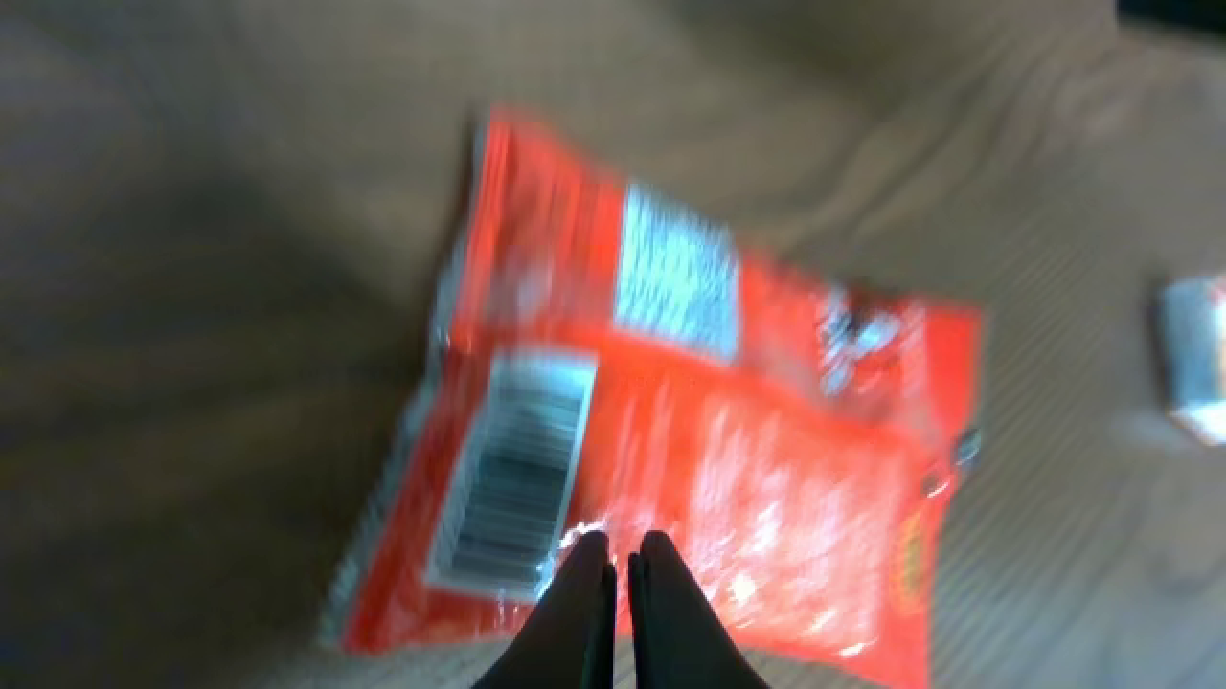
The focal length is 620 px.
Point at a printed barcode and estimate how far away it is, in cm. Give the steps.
Pixel: (512, 477)
Edge pixels: (484, 594), (541, 352)
Apparent size = √((541 − 484)² + (594 − 352)²) = 249 px
Actual size ≈ 4.9 cm
Distance = focal length × actual size / apparent size = 620 × 4.9 / 249 = 12.2 cm
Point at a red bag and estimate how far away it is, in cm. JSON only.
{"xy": [709, 400], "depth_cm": 15.2}
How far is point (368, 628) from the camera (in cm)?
11.3
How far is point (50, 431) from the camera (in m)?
0.097
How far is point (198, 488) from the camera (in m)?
0.105
